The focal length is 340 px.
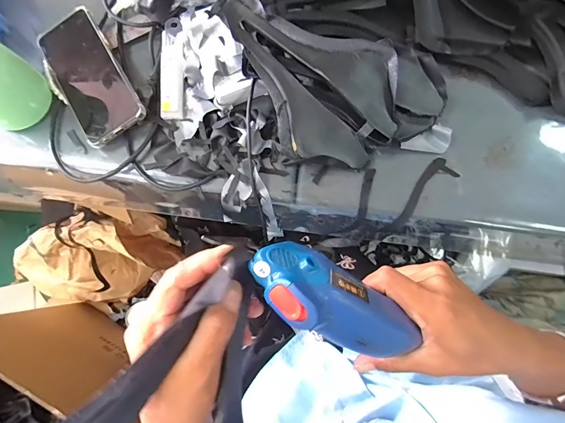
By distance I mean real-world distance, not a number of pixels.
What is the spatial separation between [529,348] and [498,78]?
33.8 centimetres

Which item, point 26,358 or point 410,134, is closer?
point 410,134

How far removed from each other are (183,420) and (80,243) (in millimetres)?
811

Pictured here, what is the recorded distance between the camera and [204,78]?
1.353ft

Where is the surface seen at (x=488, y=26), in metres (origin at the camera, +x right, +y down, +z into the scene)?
(0.257, -0.231, 0.425)

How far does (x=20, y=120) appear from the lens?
1.379 ft

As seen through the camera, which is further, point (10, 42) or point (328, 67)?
point (10, 42)

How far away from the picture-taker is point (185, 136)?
0.410 meters

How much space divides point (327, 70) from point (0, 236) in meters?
1.418

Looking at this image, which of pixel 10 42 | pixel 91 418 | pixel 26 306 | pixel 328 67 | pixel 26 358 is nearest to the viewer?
pixel 91 418

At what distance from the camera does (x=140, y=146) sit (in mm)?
413

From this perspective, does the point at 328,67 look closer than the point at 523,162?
Yes

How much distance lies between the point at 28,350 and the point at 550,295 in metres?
1.418

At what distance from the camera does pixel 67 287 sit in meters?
1.062

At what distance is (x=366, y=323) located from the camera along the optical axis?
214mm

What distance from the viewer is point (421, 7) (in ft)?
1.374

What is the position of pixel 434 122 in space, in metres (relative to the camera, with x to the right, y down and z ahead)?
(0.189, -0.110, 0.423)

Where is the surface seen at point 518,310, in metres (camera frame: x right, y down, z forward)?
(0.710, 0.299, 1.022)

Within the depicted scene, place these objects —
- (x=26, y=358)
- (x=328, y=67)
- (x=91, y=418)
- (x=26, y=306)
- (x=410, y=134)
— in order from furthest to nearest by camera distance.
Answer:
1. (x=26, y=306)
2. (x=26, y=358)
3. (x=410, y=134)
4. (x=328, y=67)
5. (x=91, y=418)

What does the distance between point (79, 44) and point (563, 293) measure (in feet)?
4.459

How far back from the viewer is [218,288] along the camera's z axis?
20.2 cm

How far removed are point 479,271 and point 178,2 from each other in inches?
41.21

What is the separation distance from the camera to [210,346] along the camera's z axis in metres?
0.199
